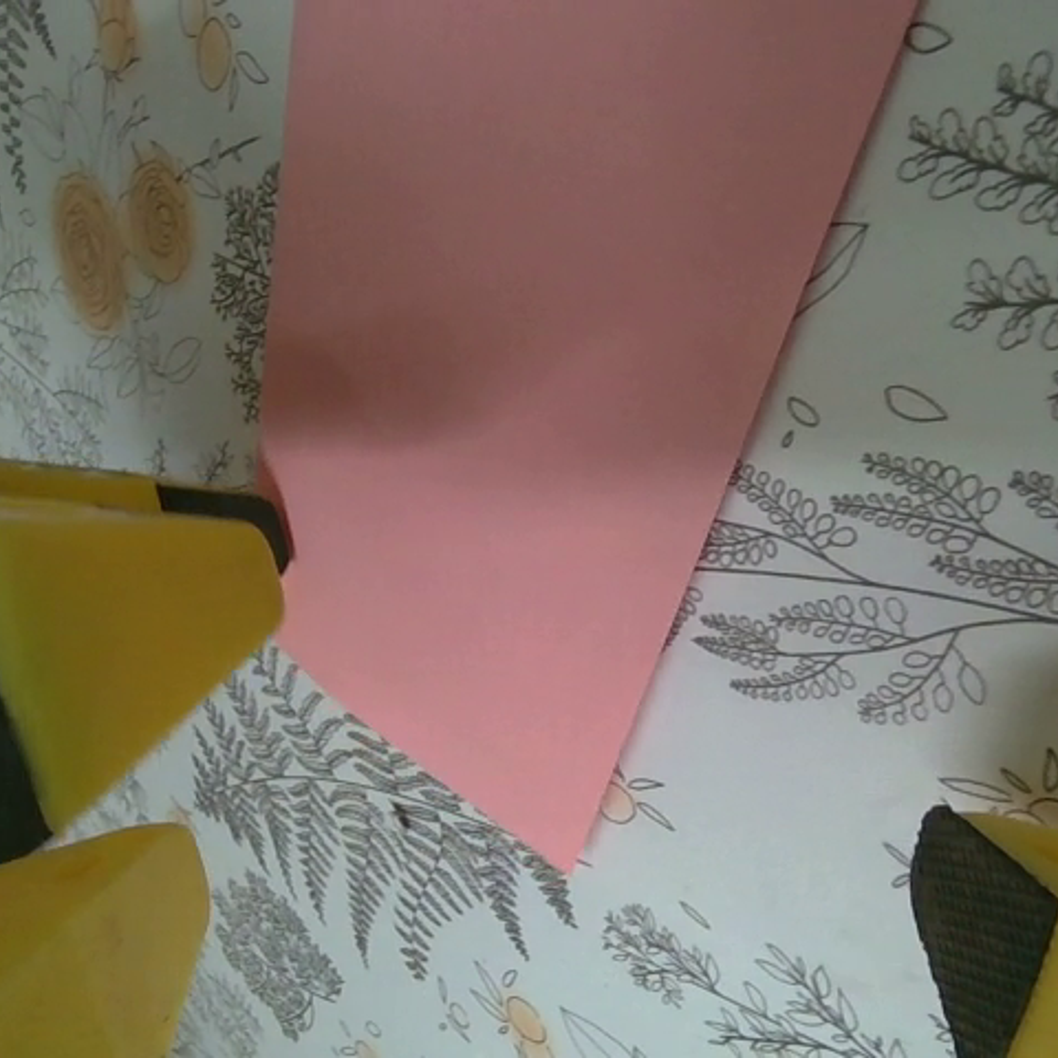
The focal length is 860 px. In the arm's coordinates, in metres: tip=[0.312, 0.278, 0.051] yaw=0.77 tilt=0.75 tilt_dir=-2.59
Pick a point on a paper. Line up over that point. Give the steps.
Paper: pixel (556, 210)
Where the gripper would land: (749, 720)
Error right in the image ≈ -0.033 m
Error up in the image ≈ 0.070 m
Image right, in the arm's axes = (cos(yaw), sin(yaw)) = (cos(0.77), sin(0.77)) = (0.718, 0.696)
Image up, in the arm's axes = (-sin(yaw), cos(yaw)) = (-0.696, 0.718)
Move = error right × image right + error up × image up = -0.033 × (0.718, 0.696) + 0.070 × (-0.696, 0.718) = (-0.072, 0.027) m
New position = tip + move = (0.312, 0.278) + (-0.072, 0.027) = (0.240, 0.305) m
Length of the move = √((-0.072)² + 0.027²) = 0.077 m
Lined up already (within 0.02 m)? 0.077 ≥ 0.02, so no
